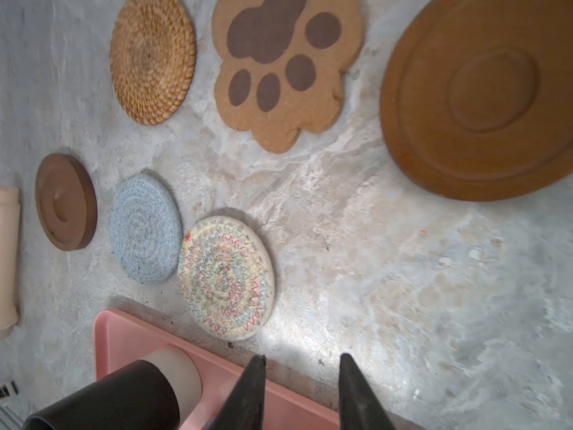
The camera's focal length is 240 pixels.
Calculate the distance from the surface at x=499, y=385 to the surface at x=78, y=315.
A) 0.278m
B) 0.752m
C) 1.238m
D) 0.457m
D
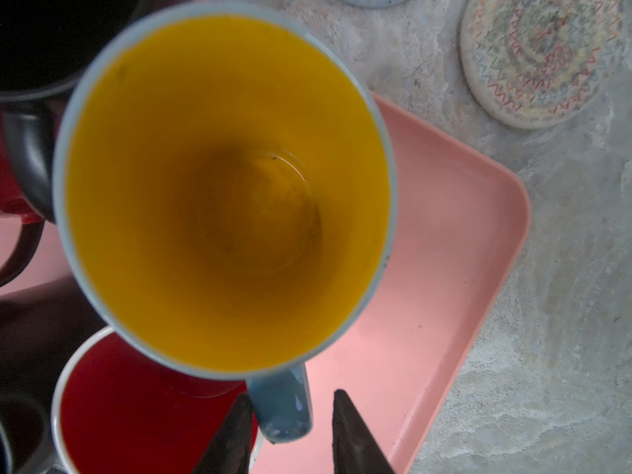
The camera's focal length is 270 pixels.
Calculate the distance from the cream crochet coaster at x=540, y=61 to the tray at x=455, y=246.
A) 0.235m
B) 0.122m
B
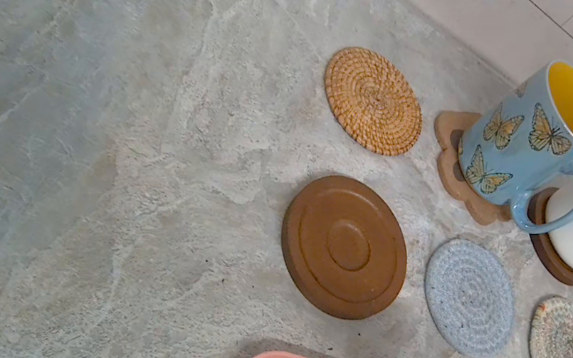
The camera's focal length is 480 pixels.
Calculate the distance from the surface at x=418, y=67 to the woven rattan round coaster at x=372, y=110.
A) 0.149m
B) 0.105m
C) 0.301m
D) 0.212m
B
